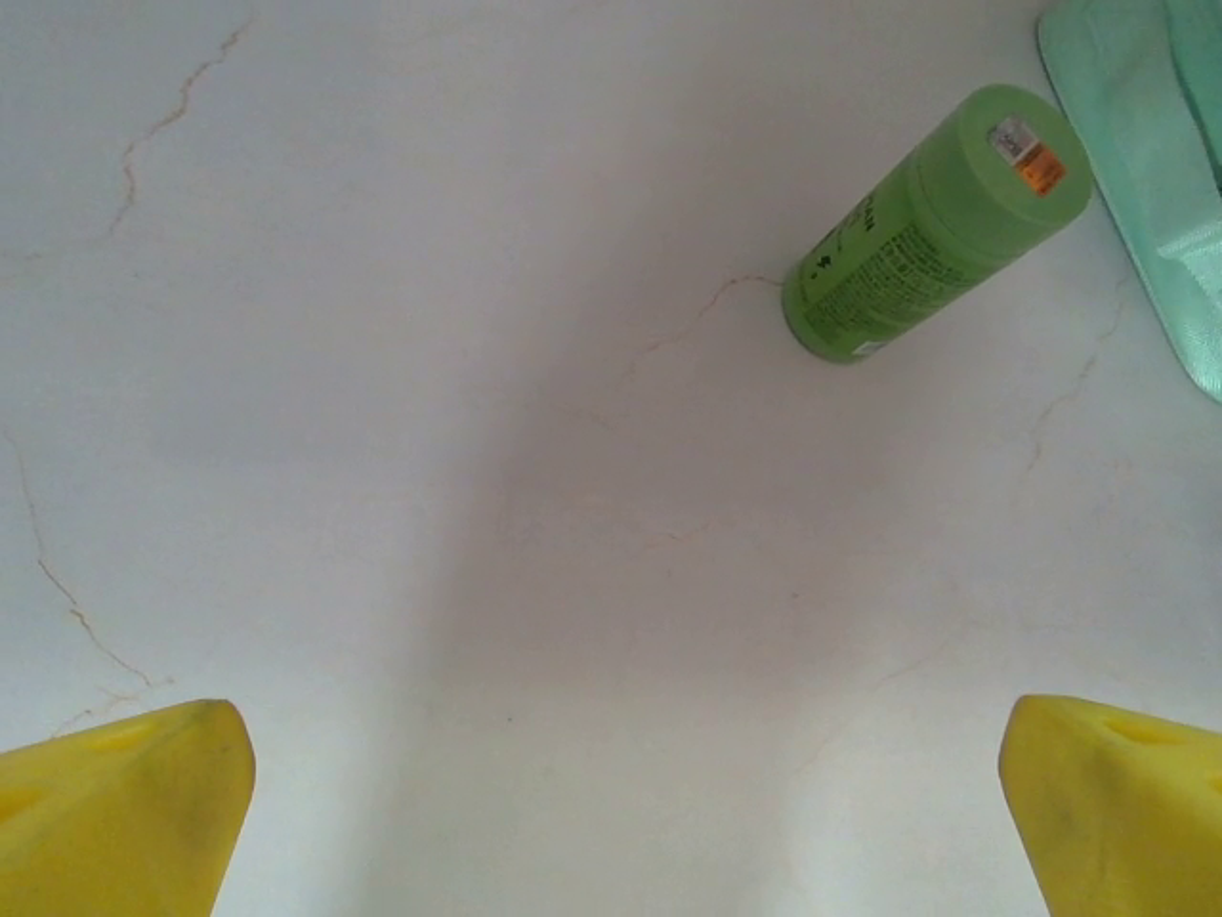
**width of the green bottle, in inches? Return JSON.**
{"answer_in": 1.8}

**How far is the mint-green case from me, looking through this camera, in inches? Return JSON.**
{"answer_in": 14.0}

